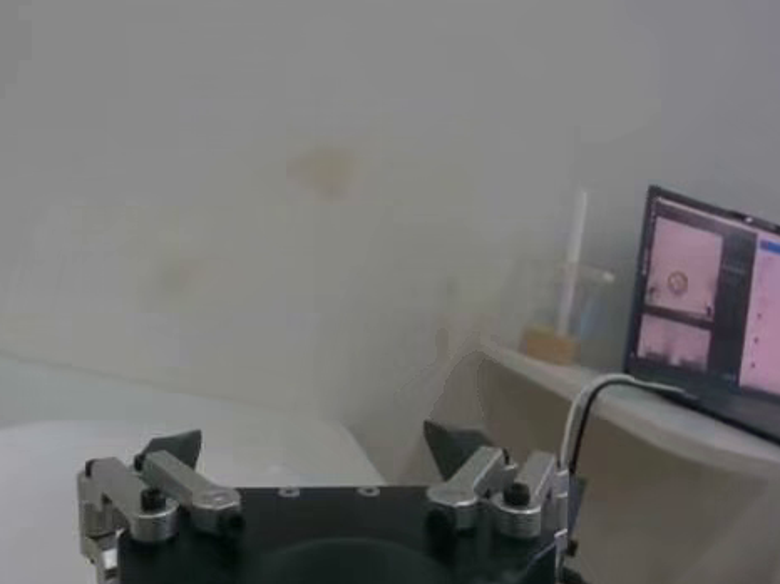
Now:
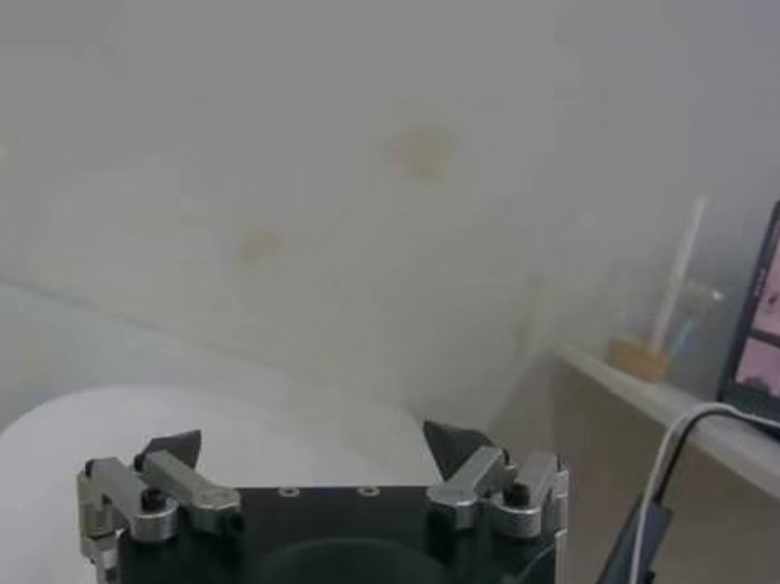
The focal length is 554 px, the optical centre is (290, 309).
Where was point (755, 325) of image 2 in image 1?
[647, 301]
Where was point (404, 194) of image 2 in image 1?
[310, 213]
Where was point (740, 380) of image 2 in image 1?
[641, 354]
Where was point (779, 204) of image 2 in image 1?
[651, 189]
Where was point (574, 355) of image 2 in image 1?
[492, 350]
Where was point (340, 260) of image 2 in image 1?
[256, 282]
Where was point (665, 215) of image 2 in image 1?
[555, 209]
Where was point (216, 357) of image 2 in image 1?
[142, 392]
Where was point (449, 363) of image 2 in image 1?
[376, 373]
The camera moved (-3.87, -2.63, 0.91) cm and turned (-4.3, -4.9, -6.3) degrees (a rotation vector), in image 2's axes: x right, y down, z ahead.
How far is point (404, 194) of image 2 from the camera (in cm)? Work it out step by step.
Same point in image 1: (310, 213)
Lens distortion: small
Without the rotation = (310, 213) rotated by (4.3, 4.9, 6.3) degrees = (371, 174)
Disparity in x = 371 − 404 = -33 px
Pixels from centre = 371 − 290 = 81 px
Depth = (focal length × move right − pixels from centre × move ahead) / disparity = (554 × (-3.87) − 81 × 0.91) / (-33) = (-2143.98 − 73.71) / (-33) = -2217.69 / (-33) = 67.2 cm
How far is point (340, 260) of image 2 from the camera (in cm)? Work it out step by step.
Same point in image 1: (256, 282)
Lens distortion: small
Without the rotation = (256, 282) rotated by (4.3, 4.9, 6.3) degrees = (309, 239)
Disparity in x = 309 − 340 = -31 px
Pixels from centre = 309 − 290 = 19 px
Depth = (focal length × move right − pixels from centre × move ahead) / disparity = (554 × (-3.87) − 19 × 0.91) / (-31) = (-2143.98 − 17.29) / (-31) = -2161.27 / (-31) = 69.7 cm
